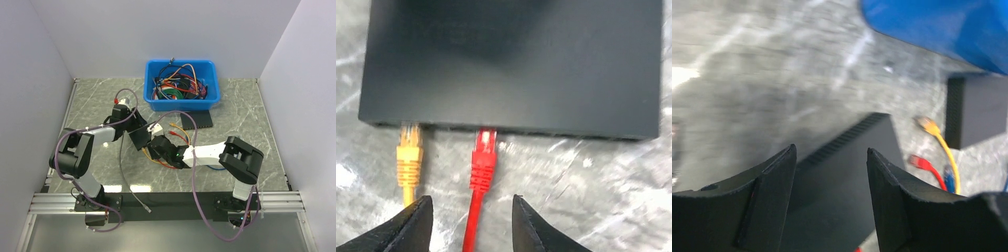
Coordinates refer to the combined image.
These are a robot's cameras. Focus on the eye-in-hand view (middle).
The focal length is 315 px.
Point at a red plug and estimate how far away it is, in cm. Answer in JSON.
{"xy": [484, 155], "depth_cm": 17.3}
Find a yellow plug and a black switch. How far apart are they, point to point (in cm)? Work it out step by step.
Yellow plug: at (408, 147), depth ~ 17.6 cm
Black switch: at (516, 48), depth ~ 16.6 cm
Gap across the image ~ 7.9 cm
Depth gap = 17.6 - 16.6 = 1.0 cm
Distance = sqrt(gap across the image**2 + depth gap**2) = sqrt(7.9**2 + 1.0**2) = 8.0 cm
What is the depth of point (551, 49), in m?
0.164
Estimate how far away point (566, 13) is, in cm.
16.5
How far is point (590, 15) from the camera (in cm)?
16.4
